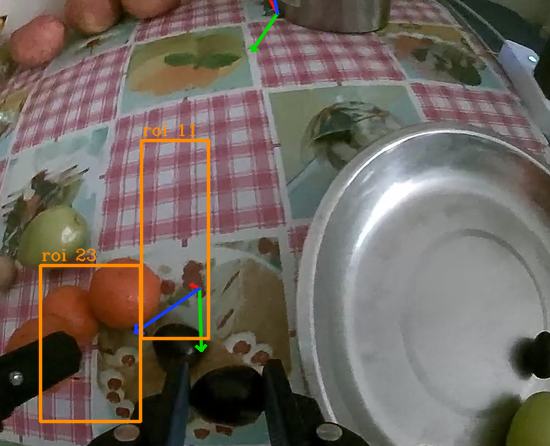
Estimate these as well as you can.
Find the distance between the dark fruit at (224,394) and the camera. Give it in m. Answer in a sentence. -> Looking through the camera, the dark fruit at (224,394) is about 0.100 metres away.
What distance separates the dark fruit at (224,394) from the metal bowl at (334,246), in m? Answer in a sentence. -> The real-world distance between the dark fruit at (224,394) and the metal bowl at (334,246) is approximately 0.092 metres.
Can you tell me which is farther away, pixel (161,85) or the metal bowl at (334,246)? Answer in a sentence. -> Of the pair pixel (161,85) and the metal bowl at (334,246), the one farther out is pixel (161,85).
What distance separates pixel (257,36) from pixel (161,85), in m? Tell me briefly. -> The estimated distance from pixel (161,85) to pixel (257,36) is 0.104 metres.
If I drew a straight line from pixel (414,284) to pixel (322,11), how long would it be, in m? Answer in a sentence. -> In the real scene, pixel (414,284) and pixel (322,11) are separated by 0.256 metres, point to point.
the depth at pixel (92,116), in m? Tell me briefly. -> The camera sees pixel (92,116) at a depth of 0.253 metres.
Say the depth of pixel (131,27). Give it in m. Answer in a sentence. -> Relative to the camera, pixel (131,27) sits at a depth of 0.329 metres.
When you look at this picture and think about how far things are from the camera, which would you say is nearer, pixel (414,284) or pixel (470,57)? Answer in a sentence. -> Out of pixel (414,284) and pixel (470,57), closest to the camera is pixel (414,284).
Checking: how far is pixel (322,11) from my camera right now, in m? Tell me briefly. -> Measured from the camera, pixel (322,11) is 0.276 metres away.
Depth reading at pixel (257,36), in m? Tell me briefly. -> Pixel (257,36) is at a depth of 0.287 metres.
